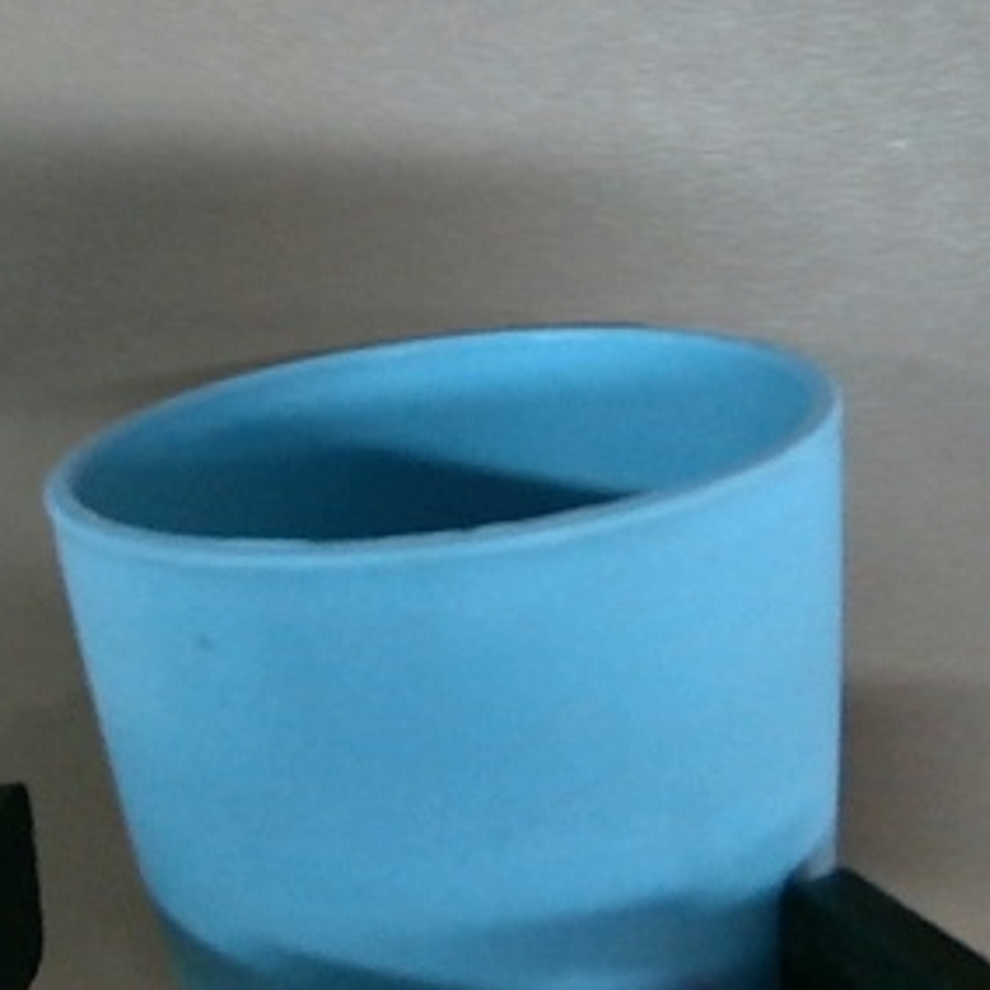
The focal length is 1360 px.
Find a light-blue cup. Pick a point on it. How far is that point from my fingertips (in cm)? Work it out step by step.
Where the fingertips would meet: at (437, 820), depth ≈ 16.4 cm
Light-blue cup: at (460, 634), depth ≈ 11.3 cm
Ahead = object depth − fingertip depth = 11.3 − 16.4 = -5.1 cm
Right of the fingertips ≈ 0.5 cm
Down from the fingertips ≈ -3.4 cm
Distance = √(ahead² + right² + down²) = √((-5.1)² + 0.5² + (-3.4)²) = 6.1 cm
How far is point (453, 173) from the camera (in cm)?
16.4
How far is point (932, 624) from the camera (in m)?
0.17
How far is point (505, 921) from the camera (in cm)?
12.1
